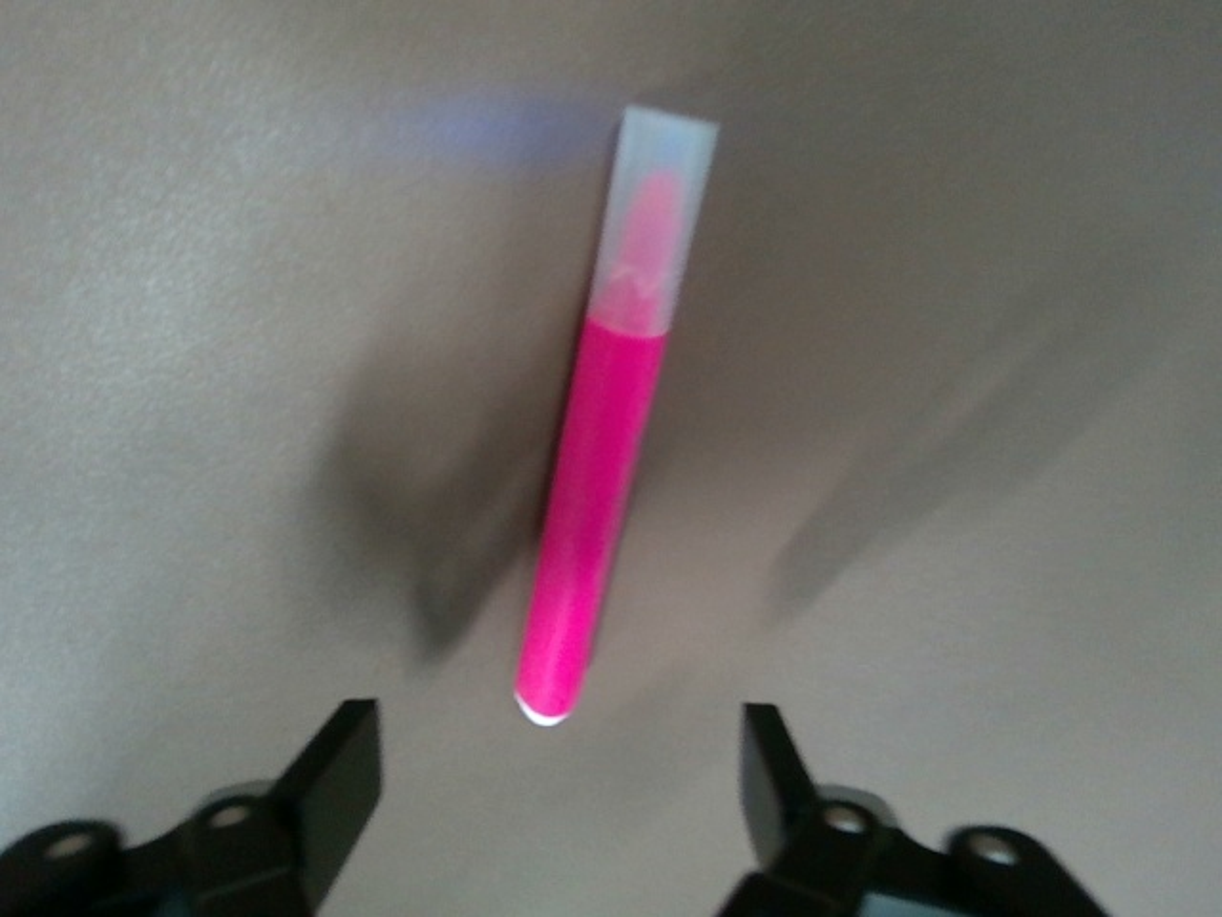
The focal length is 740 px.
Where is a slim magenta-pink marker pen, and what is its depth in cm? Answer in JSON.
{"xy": [663, 151], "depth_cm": 12.3}
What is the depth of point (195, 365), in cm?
13.5
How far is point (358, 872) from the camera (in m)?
0.208
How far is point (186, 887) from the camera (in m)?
0.097
